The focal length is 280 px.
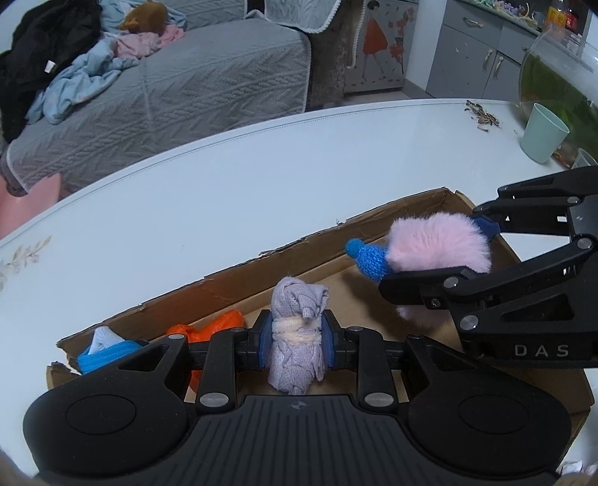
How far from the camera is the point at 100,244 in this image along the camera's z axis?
225mm

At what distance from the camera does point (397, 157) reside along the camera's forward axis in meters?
0.285

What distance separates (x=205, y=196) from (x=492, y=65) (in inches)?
41.37

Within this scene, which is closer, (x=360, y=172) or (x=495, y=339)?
(x=495, y=339)

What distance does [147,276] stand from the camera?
0.691 ft

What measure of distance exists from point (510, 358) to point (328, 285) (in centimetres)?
13.6

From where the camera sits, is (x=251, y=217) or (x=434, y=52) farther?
(x=434, y=52)

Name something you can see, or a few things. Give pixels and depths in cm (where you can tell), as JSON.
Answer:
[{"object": "pale green cup", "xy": [544, 133]}, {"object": "white table", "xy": [224, 194], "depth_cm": 25.1}, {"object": "glass bowl", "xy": [553, 75]}]

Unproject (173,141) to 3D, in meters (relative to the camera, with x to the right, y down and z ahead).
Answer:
(-0.348, -0.341, 0.658)

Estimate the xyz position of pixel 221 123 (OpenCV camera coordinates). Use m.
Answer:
(-0.226, -0.393, 0.687)

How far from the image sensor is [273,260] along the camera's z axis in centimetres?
18.0

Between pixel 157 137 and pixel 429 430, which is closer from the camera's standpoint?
pixel 429 430

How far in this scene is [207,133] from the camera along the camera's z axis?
68.9 cm

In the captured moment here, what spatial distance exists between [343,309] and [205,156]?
0.696 feet

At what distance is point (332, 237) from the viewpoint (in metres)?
0.190

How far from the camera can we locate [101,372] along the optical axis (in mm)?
66

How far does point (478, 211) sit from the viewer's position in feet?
0.524

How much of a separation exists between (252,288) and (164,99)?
66.2 cm
